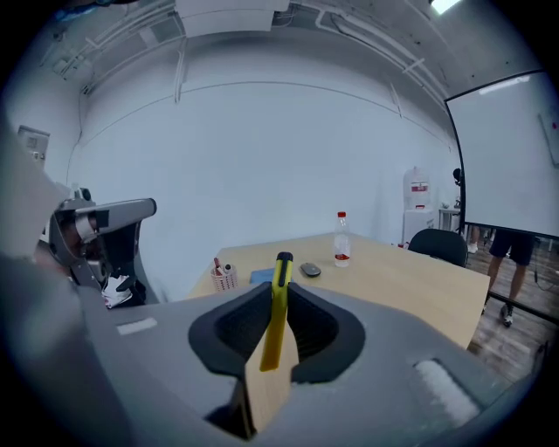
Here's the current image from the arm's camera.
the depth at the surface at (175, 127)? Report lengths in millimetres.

Around 734 millimetres.

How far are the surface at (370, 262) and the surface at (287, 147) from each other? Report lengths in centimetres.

roughly 89.9 centimetres

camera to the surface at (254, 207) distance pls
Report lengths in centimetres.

Approximately 93.2 centimetres.

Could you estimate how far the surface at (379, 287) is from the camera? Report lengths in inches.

The depth is 13.1 inches.

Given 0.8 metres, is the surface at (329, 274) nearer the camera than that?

yep

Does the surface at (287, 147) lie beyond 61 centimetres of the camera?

yep

